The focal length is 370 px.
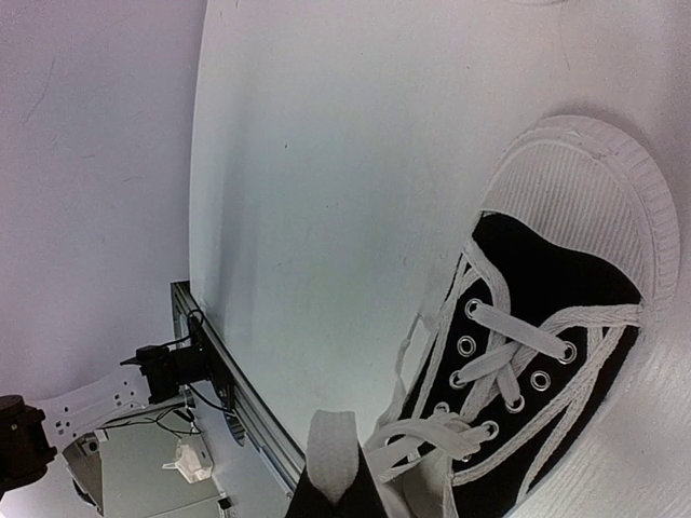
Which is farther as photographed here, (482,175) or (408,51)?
(408,51)

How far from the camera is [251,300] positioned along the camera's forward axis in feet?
1.497

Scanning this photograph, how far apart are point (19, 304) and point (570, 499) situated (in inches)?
31.72

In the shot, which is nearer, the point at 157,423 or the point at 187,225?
the point at 187,225

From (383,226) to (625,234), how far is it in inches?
6.48

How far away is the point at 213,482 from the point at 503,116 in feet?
3.476

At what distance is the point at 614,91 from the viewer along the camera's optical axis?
11.9 centimetres

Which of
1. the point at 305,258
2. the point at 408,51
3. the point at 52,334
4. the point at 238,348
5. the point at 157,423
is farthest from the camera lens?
the point at 157,423

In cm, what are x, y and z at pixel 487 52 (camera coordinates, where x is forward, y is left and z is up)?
(16.5, -7.9, 11.0)

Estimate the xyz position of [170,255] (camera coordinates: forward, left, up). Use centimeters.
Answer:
(66.7, 32.2, 0.9)

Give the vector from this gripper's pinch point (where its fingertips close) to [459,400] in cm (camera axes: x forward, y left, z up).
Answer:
(4.6, -4.8, -0.7)

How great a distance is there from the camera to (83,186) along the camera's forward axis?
0.522 metres

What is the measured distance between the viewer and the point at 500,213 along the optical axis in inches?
5.41

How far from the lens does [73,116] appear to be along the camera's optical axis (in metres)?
0.467

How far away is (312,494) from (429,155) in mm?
190

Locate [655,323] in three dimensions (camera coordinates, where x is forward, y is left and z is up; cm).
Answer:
(9.9, -11.5, -2.3)

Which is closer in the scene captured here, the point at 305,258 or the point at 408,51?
the point at 408,51

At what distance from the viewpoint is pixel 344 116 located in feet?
0.874

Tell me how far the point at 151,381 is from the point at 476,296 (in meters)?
0.513

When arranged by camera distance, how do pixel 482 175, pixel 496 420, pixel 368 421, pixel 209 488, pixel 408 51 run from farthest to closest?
pixel 209 488 → pixel 368 421 → pixel 408 51 → pixel 482 175 → pixel 496 420

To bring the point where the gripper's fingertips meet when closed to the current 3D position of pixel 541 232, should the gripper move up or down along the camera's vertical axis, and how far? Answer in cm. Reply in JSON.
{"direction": "up", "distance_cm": 6.1}

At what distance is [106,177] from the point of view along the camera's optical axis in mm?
540

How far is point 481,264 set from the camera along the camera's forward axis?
14.3 centimetres

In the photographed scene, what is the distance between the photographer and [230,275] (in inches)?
19.80

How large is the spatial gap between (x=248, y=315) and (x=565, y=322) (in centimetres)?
40.5

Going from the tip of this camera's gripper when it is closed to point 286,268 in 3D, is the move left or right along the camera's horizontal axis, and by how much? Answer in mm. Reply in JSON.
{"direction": "left", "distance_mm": 53}

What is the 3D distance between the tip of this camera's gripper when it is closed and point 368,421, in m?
0.216
